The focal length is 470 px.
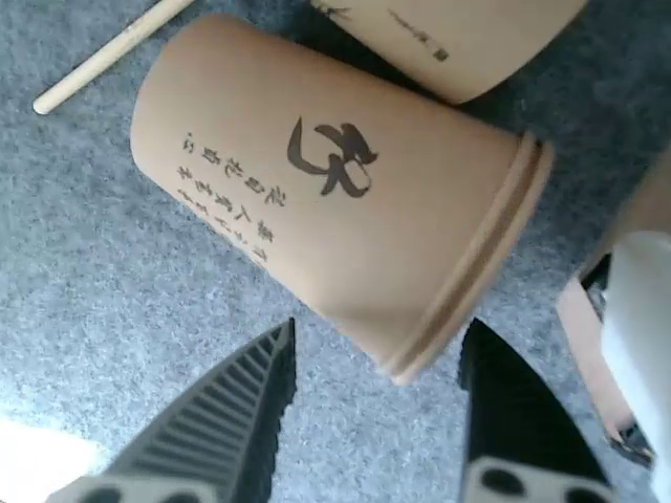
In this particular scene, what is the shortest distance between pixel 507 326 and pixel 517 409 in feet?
0.290

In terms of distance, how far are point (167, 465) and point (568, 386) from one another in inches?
6.02

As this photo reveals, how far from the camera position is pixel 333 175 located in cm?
11.1

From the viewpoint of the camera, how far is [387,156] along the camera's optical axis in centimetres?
10.8

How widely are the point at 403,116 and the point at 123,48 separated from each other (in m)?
0.106

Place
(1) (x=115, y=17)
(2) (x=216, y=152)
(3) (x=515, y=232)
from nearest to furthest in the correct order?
1. (3) (x=515, y=232)
2. (2) (x=216, y=152)
3. (1) (x=115, y=17)

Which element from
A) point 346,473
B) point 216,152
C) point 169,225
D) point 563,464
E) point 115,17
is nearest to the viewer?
point 563,464

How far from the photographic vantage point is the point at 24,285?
0.707ft

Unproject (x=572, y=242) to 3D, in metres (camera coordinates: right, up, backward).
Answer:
(0.080, 0.003, -0.159)

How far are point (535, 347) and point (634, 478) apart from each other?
72 mm

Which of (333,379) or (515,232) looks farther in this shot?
(333,379)

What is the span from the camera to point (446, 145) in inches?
4.21

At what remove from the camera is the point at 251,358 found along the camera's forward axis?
110mm

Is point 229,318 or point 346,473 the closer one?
point 229,318

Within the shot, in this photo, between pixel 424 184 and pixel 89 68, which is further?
pixel 89 68

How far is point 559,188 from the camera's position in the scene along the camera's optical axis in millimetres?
153

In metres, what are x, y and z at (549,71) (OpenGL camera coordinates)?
(0.065, 0.054, -0.142)

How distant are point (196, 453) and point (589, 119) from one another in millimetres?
141

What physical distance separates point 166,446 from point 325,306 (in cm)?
5.0

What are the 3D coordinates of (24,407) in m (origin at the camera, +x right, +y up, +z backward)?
(-0.163, -0.082, -0.250)

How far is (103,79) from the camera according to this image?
17.0 cm

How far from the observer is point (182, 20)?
157mm

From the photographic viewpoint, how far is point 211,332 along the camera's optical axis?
0.673 ft
